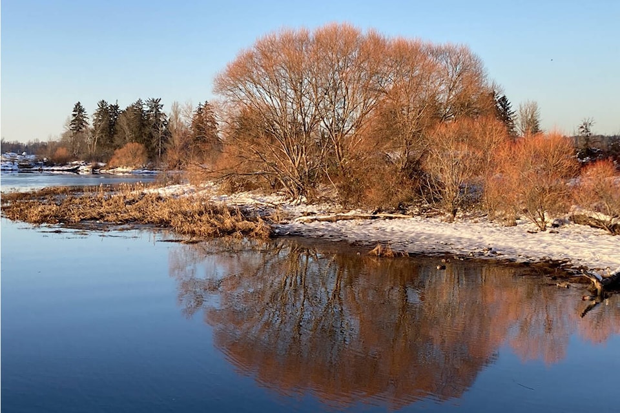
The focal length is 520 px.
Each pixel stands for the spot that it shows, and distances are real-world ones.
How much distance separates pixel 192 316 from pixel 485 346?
4822 millimetres

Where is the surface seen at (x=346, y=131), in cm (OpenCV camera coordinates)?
(192, -396, 2714)

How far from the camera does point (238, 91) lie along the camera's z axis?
26.8m

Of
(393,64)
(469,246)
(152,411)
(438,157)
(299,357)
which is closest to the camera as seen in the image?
(152,411)

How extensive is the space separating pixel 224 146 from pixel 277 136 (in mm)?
3157

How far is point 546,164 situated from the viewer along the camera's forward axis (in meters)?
18.1

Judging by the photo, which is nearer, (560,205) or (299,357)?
(299,357)

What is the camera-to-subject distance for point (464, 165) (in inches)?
816

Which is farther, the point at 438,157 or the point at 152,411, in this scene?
the point at 438,157

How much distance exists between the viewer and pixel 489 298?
10234 millimetres

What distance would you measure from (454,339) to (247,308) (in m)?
3.68

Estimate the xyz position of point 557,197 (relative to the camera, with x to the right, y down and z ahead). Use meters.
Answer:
(8.48, -0.32, 17.67)

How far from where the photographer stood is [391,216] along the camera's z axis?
70.6 ft

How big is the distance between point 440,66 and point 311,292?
1905cm

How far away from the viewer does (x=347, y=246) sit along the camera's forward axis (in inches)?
653

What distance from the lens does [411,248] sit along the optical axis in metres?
15.7

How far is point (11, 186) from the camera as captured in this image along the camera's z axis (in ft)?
124

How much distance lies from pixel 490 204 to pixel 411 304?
11233 mm

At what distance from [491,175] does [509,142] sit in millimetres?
2334

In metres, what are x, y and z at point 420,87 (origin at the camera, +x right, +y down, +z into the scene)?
(5.43, -5.84, 25.25)

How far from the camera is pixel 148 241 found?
1716 centimetres

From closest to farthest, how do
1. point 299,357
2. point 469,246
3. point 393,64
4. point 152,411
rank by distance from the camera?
point 152,411
point 299,357
point 469,246
point 393,64

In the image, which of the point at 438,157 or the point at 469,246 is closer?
the point at 469,246
